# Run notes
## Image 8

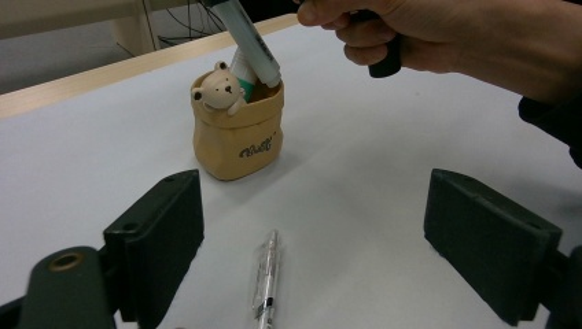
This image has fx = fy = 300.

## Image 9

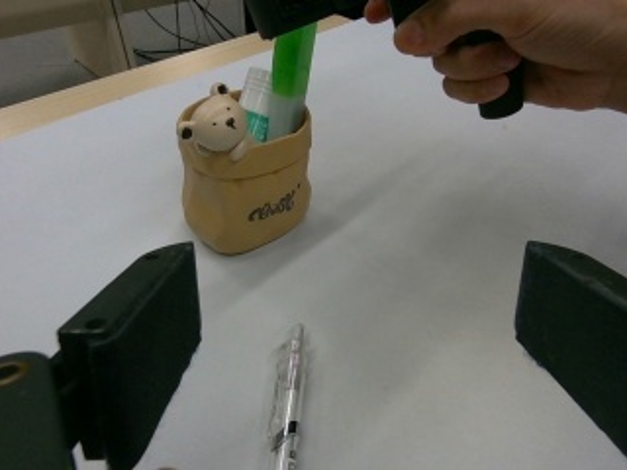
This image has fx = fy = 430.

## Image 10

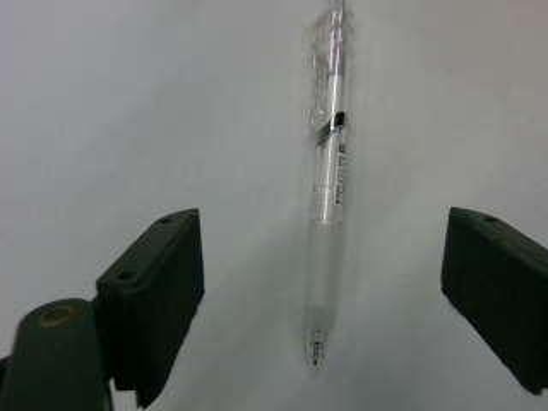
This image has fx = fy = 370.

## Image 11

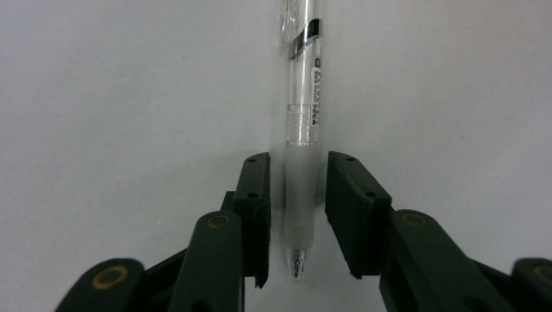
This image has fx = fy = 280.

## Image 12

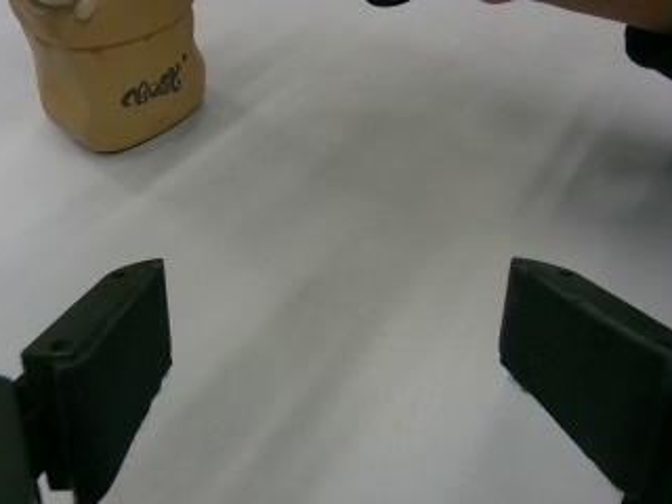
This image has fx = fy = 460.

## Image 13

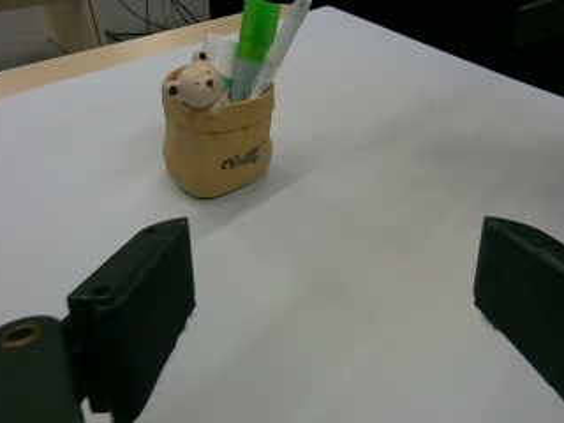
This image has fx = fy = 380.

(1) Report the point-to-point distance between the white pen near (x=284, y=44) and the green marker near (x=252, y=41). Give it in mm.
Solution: 24 millimetres
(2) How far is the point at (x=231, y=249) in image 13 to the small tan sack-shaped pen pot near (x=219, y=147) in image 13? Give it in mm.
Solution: 71 millimetres
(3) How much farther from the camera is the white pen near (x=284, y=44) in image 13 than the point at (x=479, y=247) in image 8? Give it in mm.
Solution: 179 millimetres
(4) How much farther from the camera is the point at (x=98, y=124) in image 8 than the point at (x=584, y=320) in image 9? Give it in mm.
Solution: 244 millimetres
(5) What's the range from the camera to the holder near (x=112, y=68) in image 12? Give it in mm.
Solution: 191 millimetres
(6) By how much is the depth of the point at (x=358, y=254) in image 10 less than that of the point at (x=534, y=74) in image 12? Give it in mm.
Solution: 168 millimetres
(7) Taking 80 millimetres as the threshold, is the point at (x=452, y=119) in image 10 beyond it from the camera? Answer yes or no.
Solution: Yes
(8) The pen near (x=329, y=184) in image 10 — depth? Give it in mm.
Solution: 140 millimetres
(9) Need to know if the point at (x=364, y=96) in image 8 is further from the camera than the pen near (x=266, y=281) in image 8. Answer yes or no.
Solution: Yes
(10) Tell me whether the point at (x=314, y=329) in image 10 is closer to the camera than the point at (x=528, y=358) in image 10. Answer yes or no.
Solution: No
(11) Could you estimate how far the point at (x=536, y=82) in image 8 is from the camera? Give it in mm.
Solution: 204 millimetres
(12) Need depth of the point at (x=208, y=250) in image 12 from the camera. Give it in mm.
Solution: 207 millimetres
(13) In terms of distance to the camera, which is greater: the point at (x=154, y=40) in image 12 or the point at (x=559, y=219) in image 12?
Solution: The point at (x=559, y=219) in image 12
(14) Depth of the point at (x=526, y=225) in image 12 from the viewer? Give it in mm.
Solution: 241 millimetres
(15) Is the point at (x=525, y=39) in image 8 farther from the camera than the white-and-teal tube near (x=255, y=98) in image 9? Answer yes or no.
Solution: No
